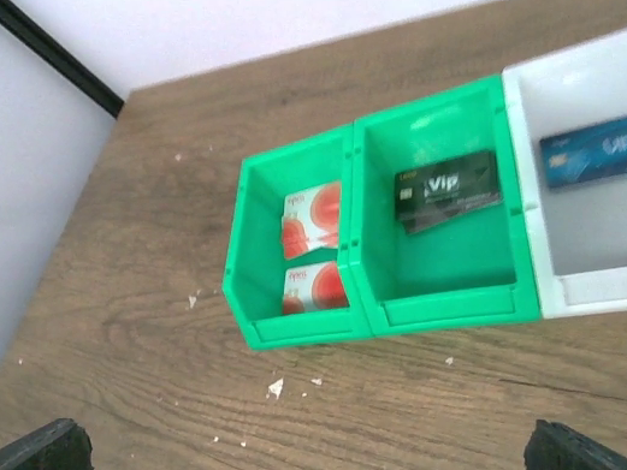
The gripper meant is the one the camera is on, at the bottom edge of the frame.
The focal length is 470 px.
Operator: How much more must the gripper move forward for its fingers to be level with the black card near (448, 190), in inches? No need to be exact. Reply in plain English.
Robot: Ignoring sideways offset, the black card near (448, 190) is ahead of the fingertips along the approach axis by 13 in.
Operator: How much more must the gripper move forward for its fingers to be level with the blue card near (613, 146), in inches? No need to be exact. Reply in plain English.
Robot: Ignoring sideways offset, the blue card near (613, 146) is ahead of the fingertips along the approach axis by 12 in.
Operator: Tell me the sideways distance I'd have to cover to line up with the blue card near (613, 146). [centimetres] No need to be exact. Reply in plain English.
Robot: In the left-right direction, the blue card near (613, 146) is displaced from the claw by 23 cm right.
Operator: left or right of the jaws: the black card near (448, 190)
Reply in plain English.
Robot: In this image, the black card near (448, 190) sits on the gripper's right.
